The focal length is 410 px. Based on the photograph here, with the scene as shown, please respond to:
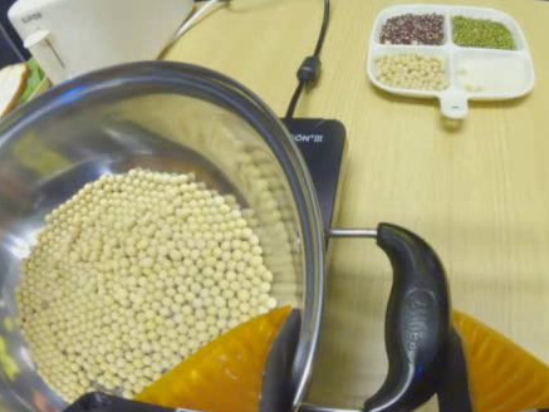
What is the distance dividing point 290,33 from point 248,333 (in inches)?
15.93

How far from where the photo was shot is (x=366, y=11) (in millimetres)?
419

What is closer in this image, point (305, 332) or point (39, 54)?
point (305, 332)

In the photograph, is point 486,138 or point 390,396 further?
point 486,138

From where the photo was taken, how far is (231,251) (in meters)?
0.217

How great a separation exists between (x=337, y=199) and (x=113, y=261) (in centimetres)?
14.5

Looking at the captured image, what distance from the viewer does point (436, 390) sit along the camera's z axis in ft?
0.334

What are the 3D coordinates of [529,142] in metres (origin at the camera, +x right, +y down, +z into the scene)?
(0.206, -0.055, 0.276)

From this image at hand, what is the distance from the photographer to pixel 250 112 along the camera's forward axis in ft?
0.560

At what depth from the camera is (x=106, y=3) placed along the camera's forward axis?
0.342 meters

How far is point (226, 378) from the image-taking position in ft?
0.339

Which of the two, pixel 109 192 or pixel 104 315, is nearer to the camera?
pixel 104 315

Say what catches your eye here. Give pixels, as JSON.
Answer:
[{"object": "cable", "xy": [310, 70]}]

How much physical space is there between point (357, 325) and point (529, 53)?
323 millimetres

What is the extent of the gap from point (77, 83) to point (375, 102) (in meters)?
0.249

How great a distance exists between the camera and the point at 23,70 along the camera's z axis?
44.8cm

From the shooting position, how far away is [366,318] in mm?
243

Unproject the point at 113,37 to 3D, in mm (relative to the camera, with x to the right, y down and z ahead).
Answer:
(-180, -191, 368)
